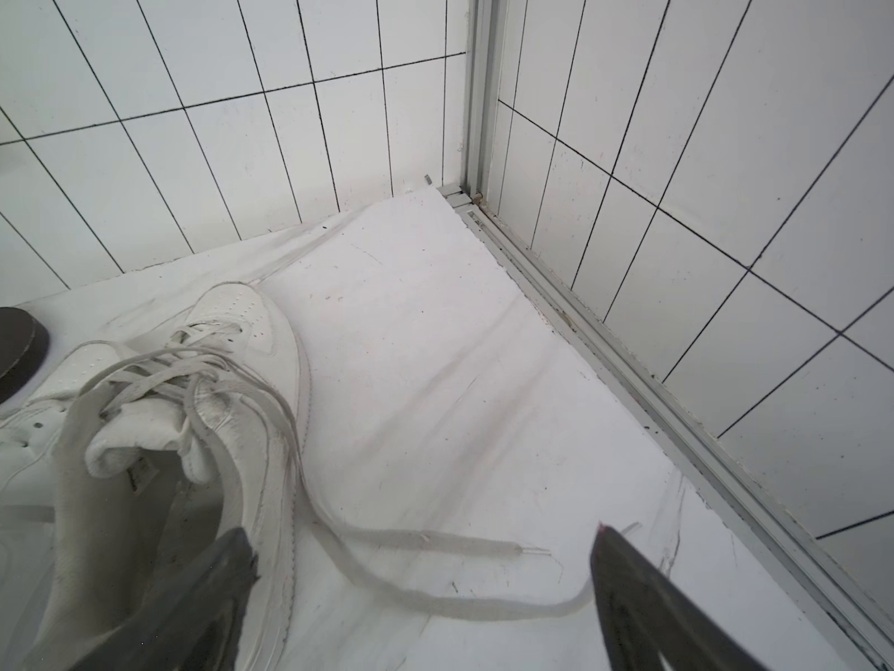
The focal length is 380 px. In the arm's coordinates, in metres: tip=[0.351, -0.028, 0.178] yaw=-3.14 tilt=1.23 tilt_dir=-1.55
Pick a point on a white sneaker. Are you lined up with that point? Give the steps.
White sneaker: at (239, 373)
Spot straight below the gripper: (432, 645)
Error right in the picture ≈ -0.114 m
Error up in the picture ≈ 0.111 m
Picture right, in the arm's axes = (cos(yaw), sin(yaw)) = (cos(-3.14), sin(-3.14)) = (-1.000, -0.002)
Picture up, in the arm's axes = (-sin(yaw), cos(yaw)) = (0.002, -1.000)
Move = error right × picture right + error up × picture up = -0.114 × (-1.000, -0.002) + 0.111 × (0.002, -1.000) = (0.114, -0.111) m
Target = tip + move = (0.351, -0.028) + (0.114, -0.111) = (0.465, -0.139) m
Length of the move = √(0.114² + (-0.111)²) = 0.159 m
Lined up (within 0.02 m)? 0.159 ≥ 0.02, so no
